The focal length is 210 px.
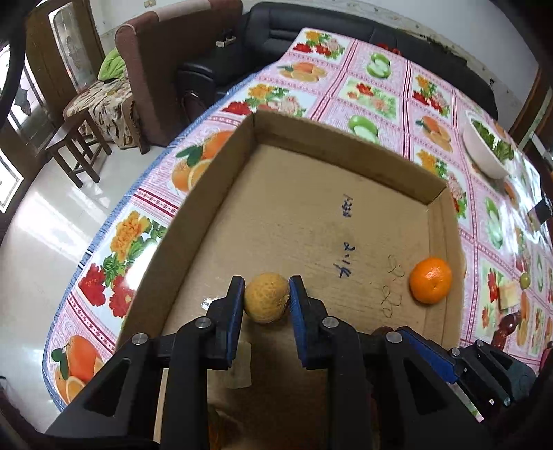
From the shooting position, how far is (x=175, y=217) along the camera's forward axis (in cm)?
12.0

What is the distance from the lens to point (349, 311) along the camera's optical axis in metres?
0.130

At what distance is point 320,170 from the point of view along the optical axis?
18.5cm

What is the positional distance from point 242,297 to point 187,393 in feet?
0.206

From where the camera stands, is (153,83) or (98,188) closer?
(153,83)

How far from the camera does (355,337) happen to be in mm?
66

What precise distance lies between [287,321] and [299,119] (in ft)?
0.519

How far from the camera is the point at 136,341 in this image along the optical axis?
0.060 meters

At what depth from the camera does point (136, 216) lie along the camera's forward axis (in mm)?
160

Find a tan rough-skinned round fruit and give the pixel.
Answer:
(266, 302)

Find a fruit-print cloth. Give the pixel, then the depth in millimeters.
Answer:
[373,97], 265 millimeters

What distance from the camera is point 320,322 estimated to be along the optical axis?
0.077 meters

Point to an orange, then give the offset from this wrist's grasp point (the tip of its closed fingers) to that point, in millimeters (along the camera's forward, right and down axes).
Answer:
(430, 279), offset (-16, 117, 3)

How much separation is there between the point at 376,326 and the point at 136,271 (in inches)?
7.12

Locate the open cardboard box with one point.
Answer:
[345, 138]

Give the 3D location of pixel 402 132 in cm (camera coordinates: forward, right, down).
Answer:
(23.0, 18.9, -13.0)

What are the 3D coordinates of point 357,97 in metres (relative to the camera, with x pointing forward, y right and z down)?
(0.259, 0.138, -0.197)

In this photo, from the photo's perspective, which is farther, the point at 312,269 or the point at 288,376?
the point at 312,269

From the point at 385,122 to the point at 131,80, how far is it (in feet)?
4.088

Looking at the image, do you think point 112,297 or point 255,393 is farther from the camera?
point 112,297

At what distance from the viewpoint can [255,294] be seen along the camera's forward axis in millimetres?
108
